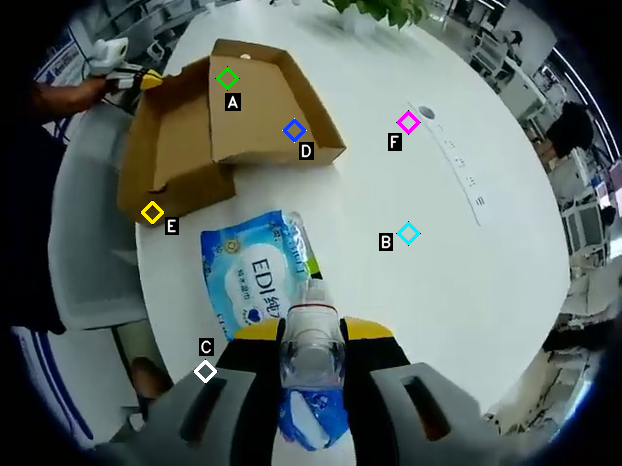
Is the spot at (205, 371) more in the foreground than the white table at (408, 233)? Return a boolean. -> true
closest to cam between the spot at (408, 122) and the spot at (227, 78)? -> the spot at (227, 78)
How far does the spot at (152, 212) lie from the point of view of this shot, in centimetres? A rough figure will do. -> ~21 centimeters
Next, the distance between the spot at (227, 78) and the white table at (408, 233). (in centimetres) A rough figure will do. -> ~37 centimeters
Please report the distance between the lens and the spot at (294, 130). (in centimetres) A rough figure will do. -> ~28 centimeters
